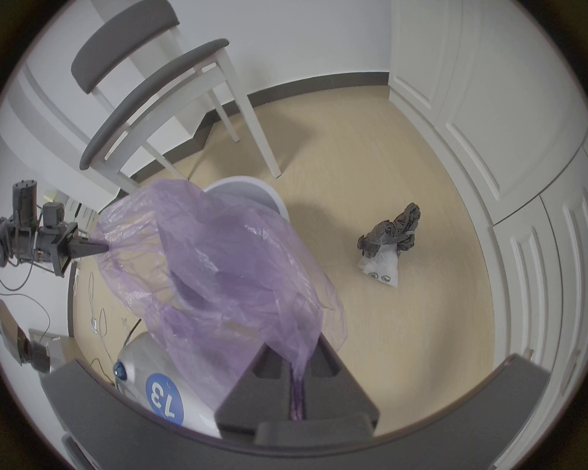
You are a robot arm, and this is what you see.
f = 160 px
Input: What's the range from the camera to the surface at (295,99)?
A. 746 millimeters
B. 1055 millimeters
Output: A
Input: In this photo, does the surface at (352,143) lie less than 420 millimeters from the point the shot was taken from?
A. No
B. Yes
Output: A
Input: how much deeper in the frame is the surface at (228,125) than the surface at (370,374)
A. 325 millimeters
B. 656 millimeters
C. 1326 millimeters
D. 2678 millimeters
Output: A
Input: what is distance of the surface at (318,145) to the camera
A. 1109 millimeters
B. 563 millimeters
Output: B
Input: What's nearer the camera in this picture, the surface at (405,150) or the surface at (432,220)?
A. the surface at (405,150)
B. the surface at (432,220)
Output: B
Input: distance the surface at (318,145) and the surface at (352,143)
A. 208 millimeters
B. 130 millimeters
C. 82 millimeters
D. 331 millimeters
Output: B
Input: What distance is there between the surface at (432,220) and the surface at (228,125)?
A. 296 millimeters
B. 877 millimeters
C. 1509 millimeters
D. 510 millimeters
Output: B
